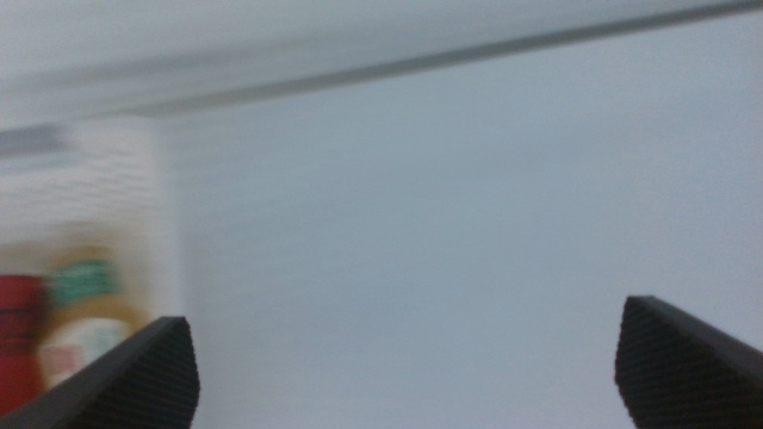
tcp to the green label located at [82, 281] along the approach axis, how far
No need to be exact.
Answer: ~25 cm
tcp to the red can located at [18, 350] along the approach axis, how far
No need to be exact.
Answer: ~20 cm
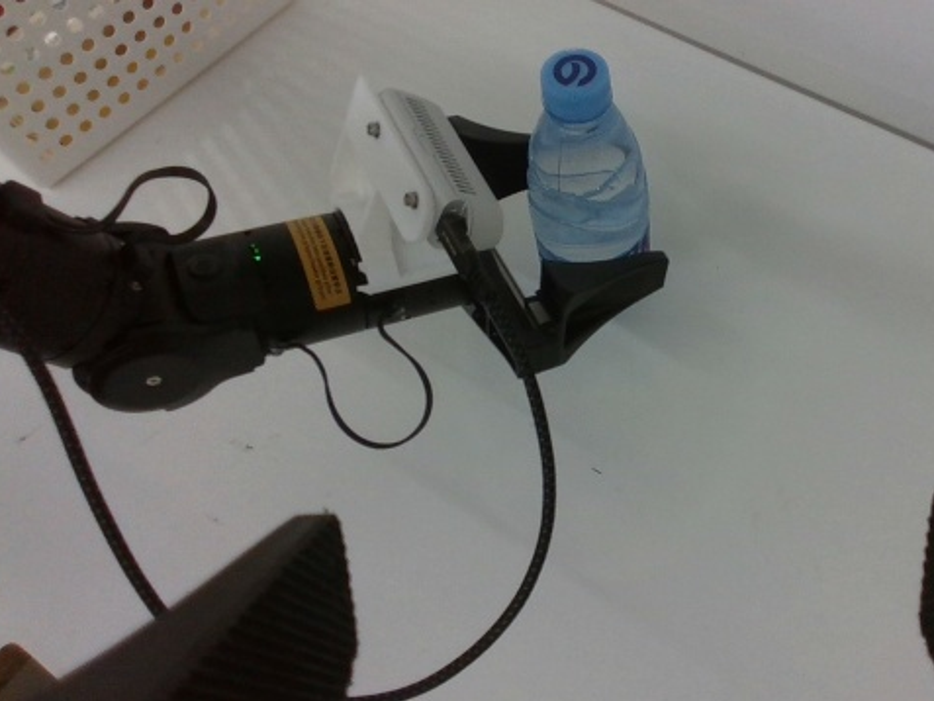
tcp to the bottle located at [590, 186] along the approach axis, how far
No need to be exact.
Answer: ~35 cm
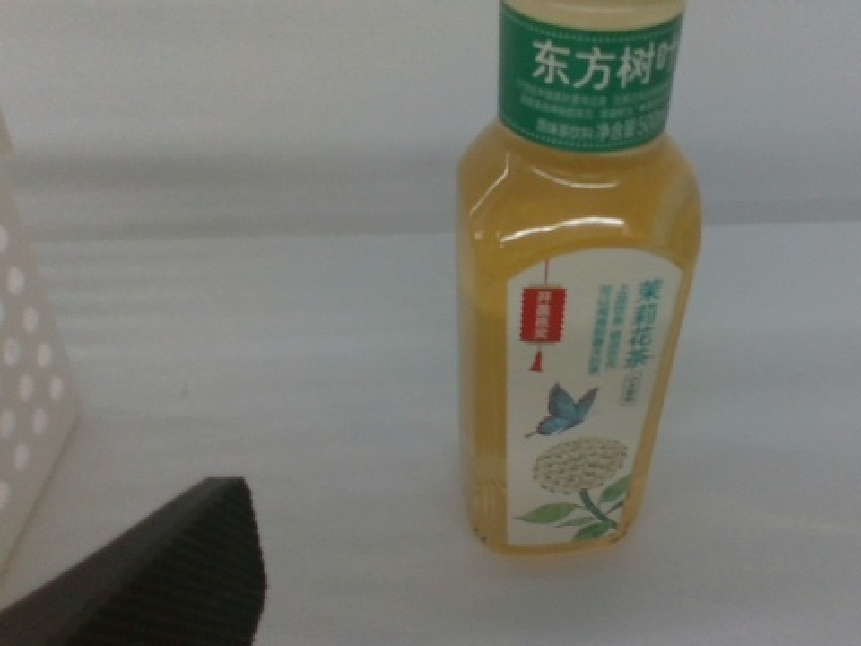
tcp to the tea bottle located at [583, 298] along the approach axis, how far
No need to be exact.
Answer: ~9 cm
